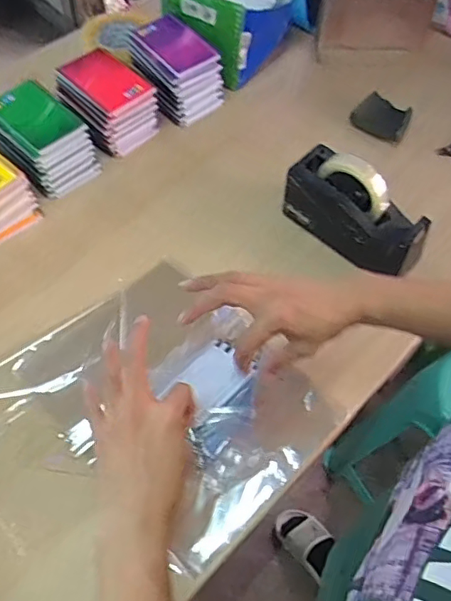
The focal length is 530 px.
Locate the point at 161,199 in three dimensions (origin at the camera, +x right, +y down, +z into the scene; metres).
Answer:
(-0.105, -0.167, 0.890)

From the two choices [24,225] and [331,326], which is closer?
[331,326]

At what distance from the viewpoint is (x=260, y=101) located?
101.1cm

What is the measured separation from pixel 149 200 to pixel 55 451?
425 mm

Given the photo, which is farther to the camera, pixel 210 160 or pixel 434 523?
pixel 210 160

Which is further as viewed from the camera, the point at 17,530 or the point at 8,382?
the point at 8,382

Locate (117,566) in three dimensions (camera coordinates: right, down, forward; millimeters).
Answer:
(-75, 185, 374)

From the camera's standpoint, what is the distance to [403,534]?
10.86 inches

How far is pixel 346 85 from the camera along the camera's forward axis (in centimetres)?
110.0

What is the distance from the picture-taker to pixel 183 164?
92.5cm

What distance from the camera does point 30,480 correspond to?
63.4 centimetres

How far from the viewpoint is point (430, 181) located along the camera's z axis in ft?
3.053

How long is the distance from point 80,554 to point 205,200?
22.30 inches

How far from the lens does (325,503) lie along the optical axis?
1535 mm

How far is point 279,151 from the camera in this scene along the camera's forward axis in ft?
3.140

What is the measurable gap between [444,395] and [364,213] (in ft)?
1.463

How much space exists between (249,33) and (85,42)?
1.079 feet

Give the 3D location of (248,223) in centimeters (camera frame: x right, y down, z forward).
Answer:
(4.0, -13.0, 89.6)

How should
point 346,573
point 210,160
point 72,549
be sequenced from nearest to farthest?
point 346,573
point 72,549
point 210,160

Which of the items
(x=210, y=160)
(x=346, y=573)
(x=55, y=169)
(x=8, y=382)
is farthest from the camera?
(x=210, y=160)

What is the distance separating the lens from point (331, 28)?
102.7 centimetres

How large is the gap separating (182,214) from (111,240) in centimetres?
12.8

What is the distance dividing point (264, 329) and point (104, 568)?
222 mm
